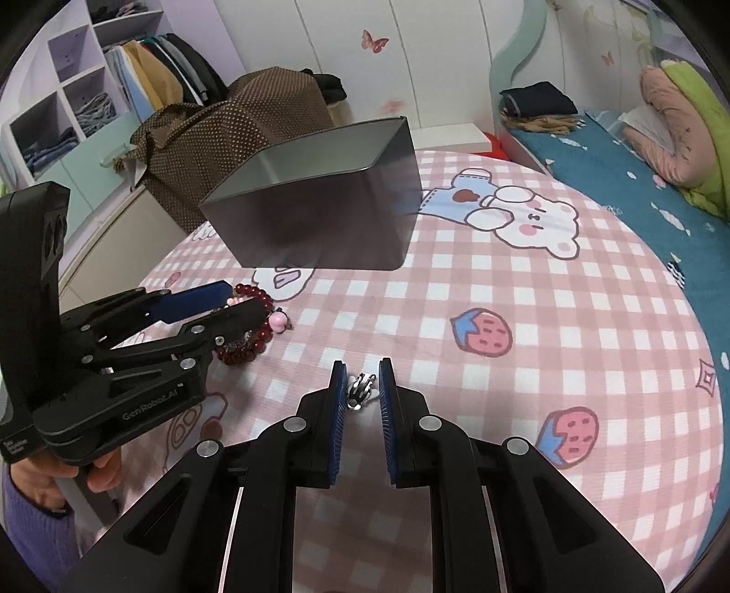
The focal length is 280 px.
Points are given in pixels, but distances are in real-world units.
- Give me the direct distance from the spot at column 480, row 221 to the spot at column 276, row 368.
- 16.5 centimeters
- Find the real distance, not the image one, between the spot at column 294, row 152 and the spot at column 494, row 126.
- 138.6 centimeters
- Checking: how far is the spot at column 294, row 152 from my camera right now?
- 22.1 centimeters
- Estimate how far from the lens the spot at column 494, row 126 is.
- 110.5 centimeters
